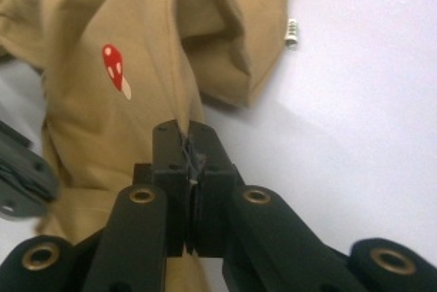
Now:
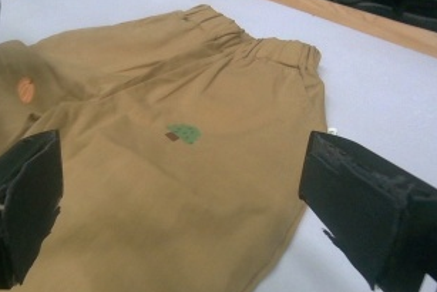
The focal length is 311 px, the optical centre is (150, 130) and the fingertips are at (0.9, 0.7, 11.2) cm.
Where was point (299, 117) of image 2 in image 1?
[257, 11]
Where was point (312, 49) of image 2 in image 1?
out of view
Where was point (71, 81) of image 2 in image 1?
out of view
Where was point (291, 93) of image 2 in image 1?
out of view
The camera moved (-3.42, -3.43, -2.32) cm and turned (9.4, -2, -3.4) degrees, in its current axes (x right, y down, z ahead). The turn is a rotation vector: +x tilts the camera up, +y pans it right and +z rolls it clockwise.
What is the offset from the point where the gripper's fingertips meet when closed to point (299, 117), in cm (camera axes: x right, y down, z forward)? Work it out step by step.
Same point in image 1: (257, 11)
Lens distortion: small
With the camera's turn undone = (257, 11) rotated by (-9.4, 2, 3.4) degrees = (269, 72)
Disparity in y = 72 - 117 = -45 px
Pixels from centre = 72 - 130 = -58 px
Depth = (focal length * move down - pixels from centre * move ahead) / disparity = (311 * (-3.43) - (-58) * (-2.32)) / (-45) = (-1066.73 - 134.56) / (-45) = -1201.29 / (-45) = 26.7 cm
Right of the camera = (x - centre x) * depth / focal length = (299 - 150) * 26.7 / 311 = 12.8 cm
Down from the camera = (y - centre y) * depth / focal length = (117 - 130) * 26.7 / 311 = -1.1 cm
From the fingertips = (right, down, depth) - fingertips = (12.8, -1.1, 26.7) - (0.9, 0.7, 11.2) = (11.9, -1.8, 15.5) cm
Is that point where the fingertips would close? no
